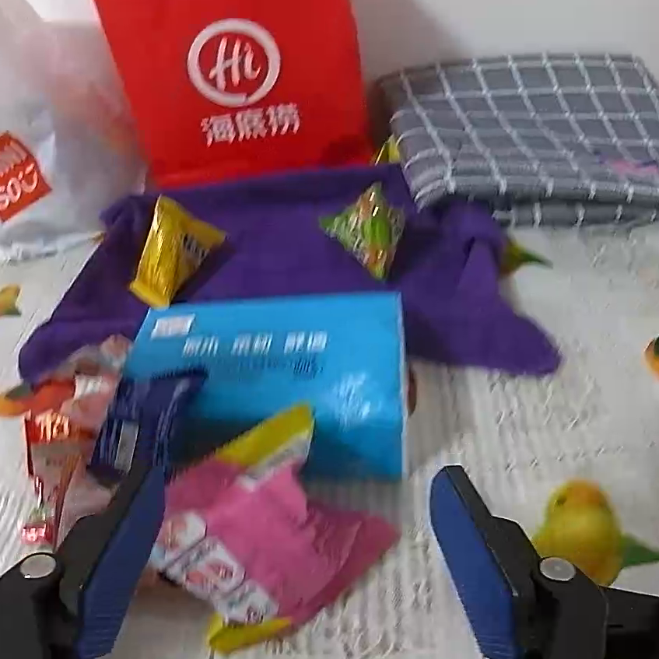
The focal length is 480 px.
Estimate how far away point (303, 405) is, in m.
0.215
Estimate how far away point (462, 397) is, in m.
0.277
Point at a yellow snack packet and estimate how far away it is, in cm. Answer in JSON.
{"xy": [177, 245], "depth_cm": 37.7}
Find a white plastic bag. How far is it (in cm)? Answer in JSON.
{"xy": [26, 125], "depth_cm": 38.5}
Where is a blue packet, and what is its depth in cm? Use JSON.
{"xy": [147, 407], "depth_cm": 22.0}
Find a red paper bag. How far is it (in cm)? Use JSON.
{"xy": [233, 41], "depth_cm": 36.2}
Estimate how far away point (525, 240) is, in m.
0.366
